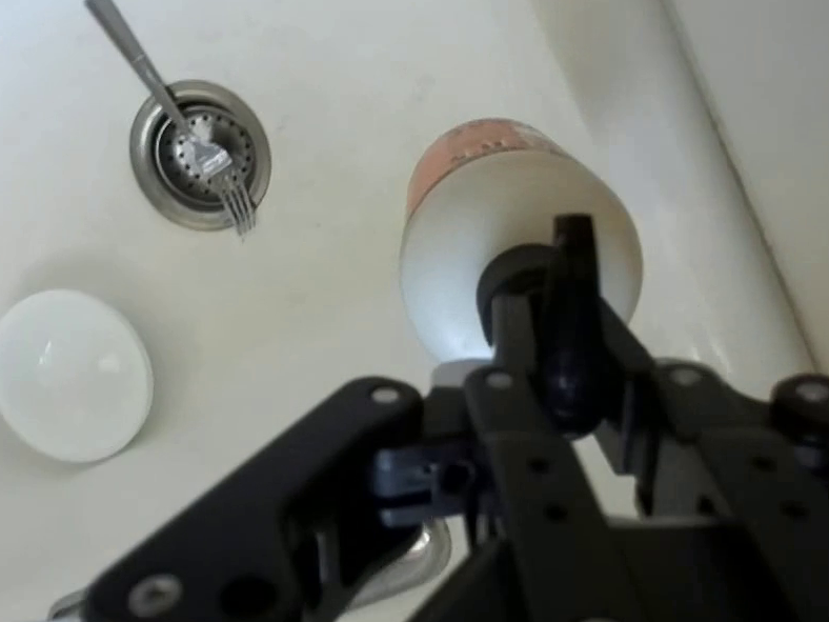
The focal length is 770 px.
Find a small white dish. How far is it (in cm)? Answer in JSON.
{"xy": [67, 363], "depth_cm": 60.2}
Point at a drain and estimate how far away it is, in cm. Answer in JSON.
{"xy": [180, 195], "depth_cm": 59.9}
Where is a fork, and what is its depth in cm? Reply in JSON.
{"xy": [213, 161], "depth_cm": 58.6}
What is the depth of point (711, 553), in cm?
9.1
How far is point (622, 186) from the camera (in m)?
0.339
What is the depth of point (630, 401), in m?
0.137
